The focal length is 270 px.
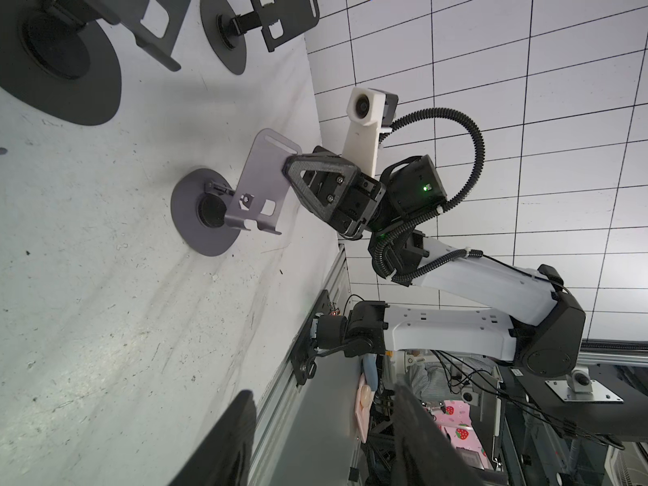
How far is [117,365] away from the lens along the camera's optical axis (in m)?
0.20

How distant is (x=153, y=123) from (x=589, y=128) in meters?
0.74

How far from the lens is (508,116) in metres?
0.58

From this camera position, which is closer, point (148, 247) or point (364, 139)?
point (148, 247)

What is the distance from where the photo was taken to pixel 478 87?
0.57 m

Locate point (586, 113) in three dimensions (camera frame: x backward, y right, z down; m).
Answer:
(-0.542, 0.498, -0.232)

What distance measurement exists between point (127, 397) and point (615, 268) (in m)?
0.90

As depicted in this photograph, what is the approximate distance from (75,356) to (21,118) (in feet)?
0.46

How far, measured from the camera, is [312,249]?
585mm

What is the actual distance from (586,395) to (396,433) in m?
0.91

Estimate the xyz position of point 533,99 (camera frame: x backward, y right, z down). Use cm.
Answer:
(-55.5, 41.0, -26.5)

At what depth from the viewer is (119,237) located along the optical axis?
0.20m

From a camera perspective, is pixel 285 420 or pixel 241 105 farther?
pixel 285 420

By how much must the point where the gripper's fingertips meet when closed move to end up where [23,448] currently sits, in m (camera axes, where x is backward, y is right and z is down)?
(-0.052, -0.167, 0.058)

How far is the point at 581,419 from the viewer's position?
2.002 feet

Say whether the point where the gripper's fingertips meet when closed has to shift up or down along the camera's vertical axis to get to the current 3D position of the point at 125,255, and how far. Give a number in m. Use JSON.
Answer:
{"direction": "up", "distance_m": 0.042}

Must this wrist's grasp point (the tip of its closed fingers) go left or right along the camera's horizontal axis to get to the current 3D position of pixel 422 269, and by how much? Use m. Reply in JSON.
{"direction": "right", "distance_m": 0.136}

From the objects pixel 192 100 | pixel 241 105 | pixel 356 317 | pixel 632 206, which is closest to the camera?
pixel 192 100

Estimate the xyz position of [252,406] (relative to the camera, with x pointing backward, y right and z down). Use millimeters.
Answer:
(-86, -23, 49)

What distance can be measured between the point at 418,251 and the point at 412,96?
0.40 metres

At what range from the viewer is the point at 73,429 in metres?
0.17

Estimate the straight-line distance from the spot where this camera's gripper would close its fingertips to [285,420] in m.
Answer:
0.41

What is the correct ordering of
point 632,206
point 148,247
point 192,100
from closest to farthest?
point 148,247, point 192,100, point 632,206

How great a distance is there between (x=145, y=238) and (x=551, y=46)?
2.376 ft

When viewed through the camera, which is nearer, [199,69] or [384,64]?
[199,69]

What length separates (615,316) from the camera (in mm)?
657

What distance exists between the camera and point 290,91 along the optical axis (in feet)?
1.68
